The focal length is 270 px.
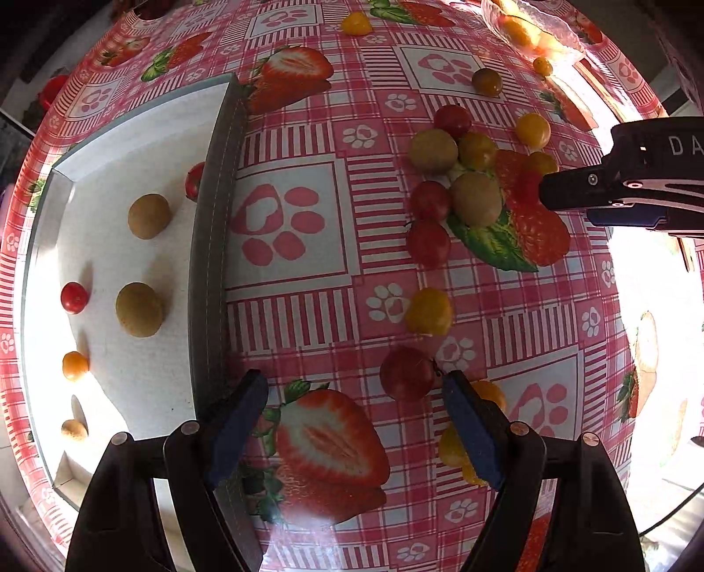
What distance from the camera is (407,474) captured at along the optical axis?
112 mm

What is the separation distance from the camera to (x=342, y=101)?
132mm

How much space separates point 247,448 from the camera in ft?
0.370

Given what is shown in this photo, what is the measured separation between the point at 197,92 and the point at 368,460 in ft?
0.727

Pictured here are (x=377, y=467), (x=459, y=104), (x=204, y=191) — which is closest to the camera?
(x=204, y=191)

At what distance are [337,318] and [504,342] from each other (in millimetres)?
82

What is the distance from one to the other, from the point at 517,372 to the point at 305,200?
0.447ft

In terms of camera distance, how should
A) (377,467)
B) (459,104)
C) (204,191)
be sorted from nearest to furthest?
(204,191) < (377,467) < (459,104)

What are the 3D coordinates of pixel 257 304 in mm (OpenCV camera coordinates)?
(-45, 2, 119)

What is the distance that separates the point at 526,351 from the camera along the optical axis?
0.117 metres

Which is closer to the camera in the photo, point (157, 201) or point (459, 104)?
point (157, 201)

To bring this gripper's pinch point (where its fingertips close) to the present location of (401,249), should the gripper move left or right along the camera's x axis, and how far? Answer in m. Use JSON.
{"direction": "right", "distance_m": 0.022}

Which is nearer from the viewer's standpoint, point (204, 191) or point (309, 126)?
point (204, 191)

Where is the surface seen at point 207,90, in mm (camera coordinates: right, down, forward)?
(-86, -122, 105)

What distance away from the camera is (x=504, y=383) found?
0.116 m

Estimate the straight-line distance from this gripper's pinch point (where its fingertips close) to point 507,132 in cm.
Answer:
17.6

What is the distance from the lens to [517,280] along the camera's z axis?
12.1 centimetres

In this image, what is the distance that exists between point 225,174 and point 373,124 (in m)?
0.085

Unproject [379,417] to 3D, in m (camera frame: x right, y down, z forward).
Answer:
(0.011, 0.053, 0.115)

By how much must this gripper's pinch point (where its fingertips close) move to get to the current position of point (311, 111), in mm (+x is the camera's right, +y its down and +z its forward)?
(-25, -147, 1)

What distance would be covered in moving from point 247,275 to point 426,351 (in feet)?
0.295

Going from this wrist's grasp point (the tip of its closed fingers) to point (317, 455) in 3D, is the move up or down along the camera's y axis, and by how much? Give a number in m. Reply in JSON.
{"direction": "down", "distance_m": 0.039}

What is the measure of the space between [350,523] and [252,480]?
5.6cm

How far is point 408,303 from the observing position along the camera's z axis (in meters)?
0.120

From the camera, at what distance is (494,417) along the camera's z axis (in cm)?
7.6

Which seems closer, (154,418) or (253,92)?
(154,418)

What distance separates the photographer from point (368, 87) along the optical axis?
13.4cm
